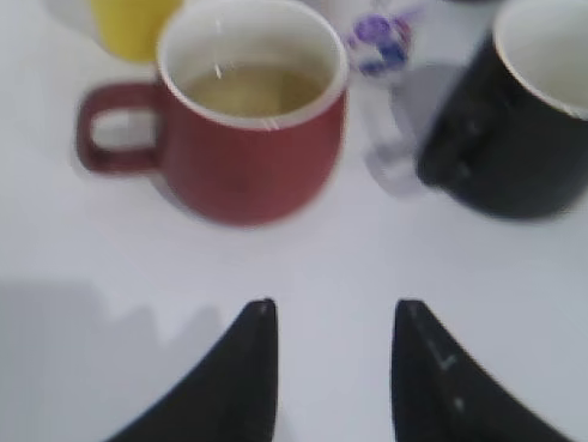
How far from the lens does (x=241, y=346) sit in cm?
9.4

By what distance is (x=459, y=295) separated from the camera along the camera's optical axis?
0.929ft

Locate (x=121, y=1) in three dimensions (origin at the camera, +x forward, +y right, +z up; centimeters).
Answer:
(29.2, -8.5, 10.9)

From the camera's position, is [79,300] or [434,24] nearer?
[79,300]

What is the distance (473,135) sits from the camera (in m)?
0.26

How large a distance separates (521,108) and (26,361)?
0.23 metres

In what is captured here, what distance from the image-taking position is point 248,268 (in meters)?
0.28

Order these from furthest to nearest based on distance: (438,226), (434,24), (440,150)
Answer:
(434,24) → (438,226) → (440,150)

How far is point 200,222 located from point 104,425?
0.10 m

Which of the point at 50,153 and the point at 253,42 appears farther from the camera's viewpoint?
the point at 50,153

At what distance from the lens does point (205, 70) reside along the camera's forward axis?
10.44 inches

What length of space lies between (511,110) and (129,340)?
7.55 inches

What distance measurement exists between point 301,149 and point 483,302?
12.0 centimetres

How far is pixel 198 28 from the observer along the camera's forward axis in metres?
0.26

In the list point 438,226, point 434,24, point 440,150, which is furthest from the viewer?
point 434,24

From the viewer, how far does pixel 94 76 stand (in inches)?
13.03

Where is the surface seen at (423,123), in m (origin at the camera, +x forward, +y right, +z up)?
(0.334, 0.075, 0.056)

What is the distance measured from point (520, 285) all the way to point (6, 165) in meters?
0.26

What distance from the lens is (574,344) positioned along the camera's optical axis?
27.6 cm

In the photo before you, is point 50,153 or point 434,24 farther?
point 434,24

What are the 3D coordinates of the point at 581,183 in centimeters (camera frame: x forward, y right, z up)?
(28.0, 13.9, 1.8)

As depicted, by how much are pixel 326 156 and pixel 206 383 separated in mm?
180

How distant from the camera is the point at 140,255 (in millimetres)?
280
